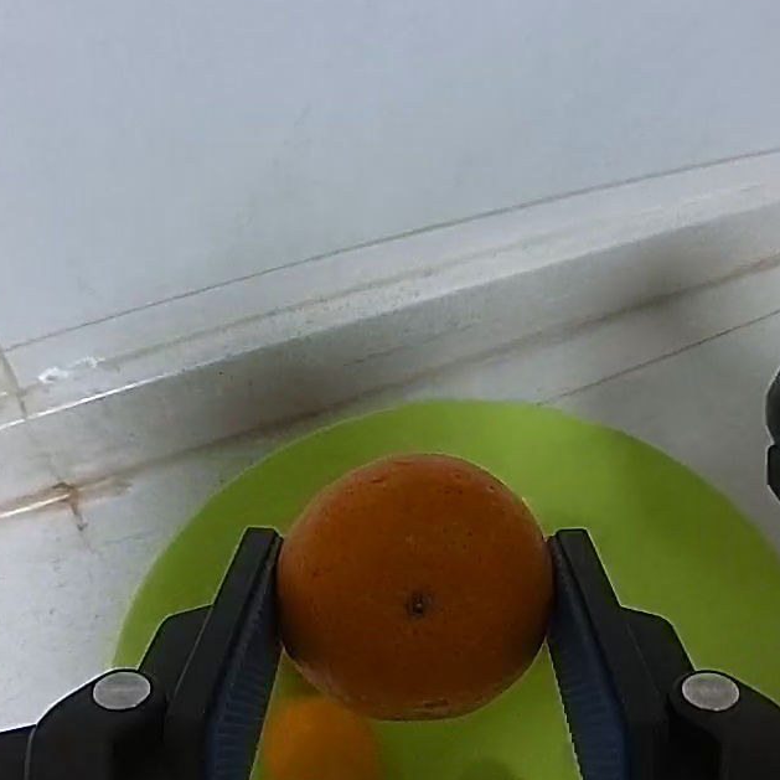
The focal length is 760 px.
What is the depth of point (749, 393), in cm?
30.4
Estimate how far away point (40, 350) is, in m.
0.23
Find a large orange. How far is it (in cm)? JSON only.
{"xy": [412, 567], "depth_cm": 9.6}
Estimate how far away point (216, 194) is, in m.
0.22
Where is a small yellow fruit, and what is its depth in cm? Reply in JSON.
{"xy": [323, 758], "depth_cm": 17.6}
